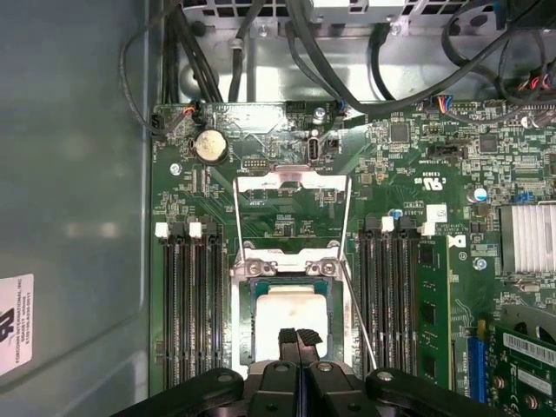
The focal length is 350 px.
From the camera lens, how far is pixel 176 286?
21.9cm

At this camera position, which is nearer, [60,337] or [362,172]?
[60,337]

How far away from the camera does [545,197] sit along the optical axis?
22.1 centimetres

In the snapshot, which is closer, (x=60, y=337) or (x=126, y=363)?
(x=60, y=337)

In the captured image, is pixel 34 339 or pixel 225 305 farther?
pixel 225 305

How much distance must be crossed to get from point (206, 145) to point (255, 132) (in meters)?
0.03

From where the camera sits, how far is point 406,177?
0.732ft

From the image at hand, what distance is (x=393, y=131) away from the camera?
0.23 meters

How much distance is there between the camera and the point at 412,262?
0.703ft

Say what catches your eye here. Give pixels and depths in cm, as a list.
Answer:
- socket (292, 314): 21.0 cm
- cpu cover (291, 180): 21.8 cm

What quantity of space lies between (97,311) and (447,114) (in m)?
0.22

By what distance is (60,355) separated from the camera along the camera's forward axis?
0.444 feet

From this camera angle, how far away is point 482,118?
22.5 centimetres

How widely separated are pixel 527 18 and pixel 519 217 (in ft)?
0.36

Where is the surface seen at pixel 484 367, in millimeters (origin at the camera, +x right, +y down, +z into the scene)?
(125, 93, 205)

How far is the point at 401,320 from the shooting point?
21.4 cm

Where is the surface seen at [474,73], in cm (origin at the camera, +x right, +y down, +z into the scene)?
(13.9, -9.7, 23.9)

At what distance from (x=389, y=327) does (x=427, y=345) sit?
0.02 meters
